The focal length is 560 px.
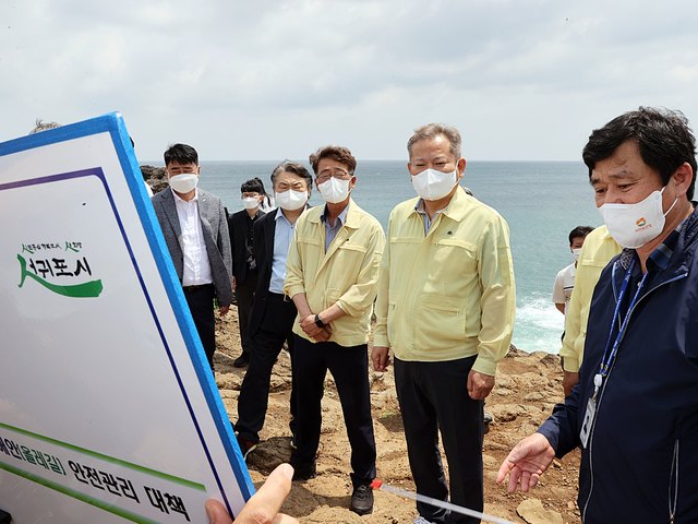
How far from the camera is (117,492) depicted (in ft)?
3.67

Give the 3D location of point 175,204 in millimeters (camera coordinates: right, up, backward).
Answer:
(-1383, 455, -4420)

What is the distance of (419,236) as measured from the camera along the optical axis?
3.02 metres

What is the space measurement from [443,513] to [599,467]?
1.68m

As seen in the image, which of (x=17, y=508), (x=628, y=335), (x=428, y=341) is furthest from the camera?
(x=428, y=341)

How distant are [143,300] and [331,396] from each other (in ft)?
17.1

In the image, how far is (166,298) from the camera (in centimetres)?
86

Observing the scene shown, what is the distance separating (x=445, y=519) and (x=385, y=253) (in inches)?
61.8

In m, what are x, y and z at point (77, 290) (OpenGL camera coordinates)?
(-0.47, -0.05, -0.97)

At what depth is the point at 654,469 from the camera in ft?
5.27

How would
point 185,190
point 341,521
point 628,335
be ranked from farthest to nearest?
point 185,190
point 341,521
point 628,335

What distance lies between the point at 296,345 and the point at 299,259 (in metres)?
0.58

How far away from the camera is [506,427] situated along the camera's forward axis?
17.5 feet

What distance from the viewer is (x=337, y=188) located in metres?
3.59

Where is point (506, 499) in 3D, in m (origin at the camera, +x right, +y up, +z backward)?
(1.10, -1.65, -3.89)

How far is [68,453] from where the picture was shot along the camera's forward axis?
1.17m

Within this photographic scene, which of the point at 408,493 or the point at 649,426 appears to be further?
the point at 408,493

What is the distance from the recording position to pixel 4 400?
1.25 metres

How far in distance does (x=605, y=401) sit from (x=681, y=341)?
0.31 meters

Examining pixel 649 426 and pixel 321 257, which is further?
pixel 321 257

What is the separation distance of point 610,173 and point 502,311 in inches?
45.1

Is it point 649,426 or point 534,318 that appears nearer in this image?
point 649,426

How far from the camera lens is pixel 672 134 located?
172 cm
